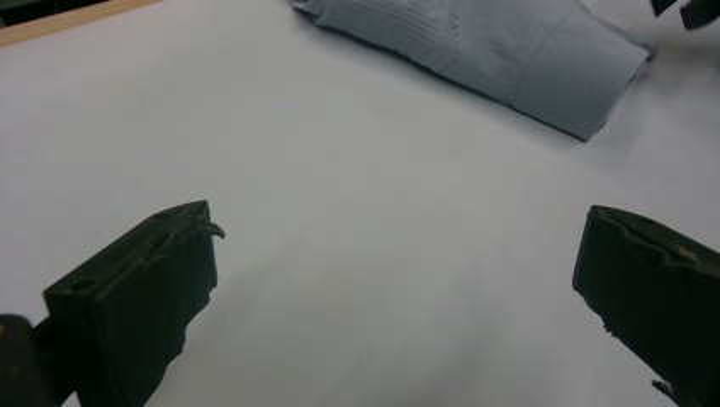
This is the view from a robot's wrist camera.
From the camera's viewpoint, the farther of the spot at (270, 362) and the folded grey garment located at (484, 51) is the folded grey garment located at (484, 51).
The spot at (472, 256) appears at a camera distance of 17.7 centimeters.
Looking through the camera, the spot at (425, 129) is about 24.2 centimeters away.
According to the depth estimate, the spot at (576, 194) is 20.6 centimeters from the camera.
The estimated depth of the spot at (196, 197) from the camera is 19.8 centimeters.
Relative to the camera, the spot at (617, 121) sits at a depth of 25.4 centimeters.
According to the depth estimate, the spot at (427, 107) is 25.8 centimeters from the camera.
